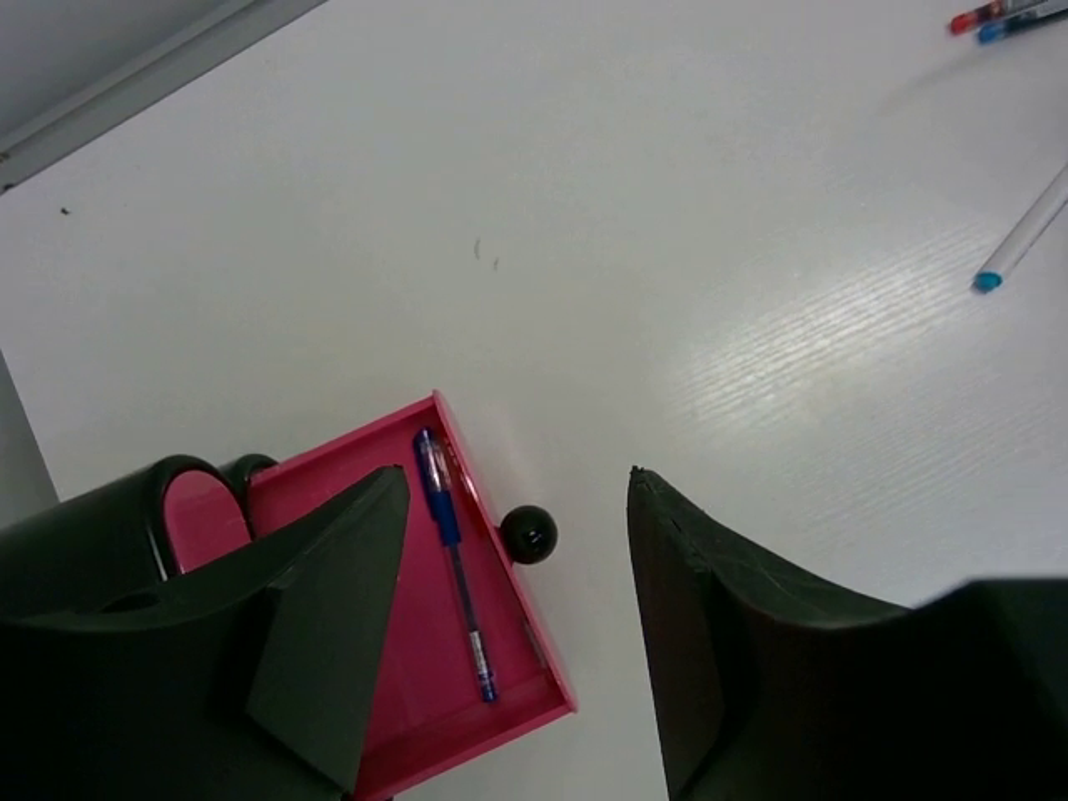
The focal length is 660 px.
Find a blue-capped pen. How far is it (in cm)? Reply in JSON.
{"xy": [428, 451], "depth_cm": 34.8}
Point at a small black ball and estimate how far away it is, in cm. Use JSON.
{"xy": [528, 526], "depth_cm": 33.0}
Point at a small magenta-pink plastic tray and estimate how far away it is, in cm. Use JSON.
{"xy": [431, 725], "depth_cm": 34.1}
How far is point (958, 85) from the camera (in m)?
0.398
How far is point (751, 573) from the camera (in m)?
0.084
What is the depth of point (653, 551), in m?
0.113
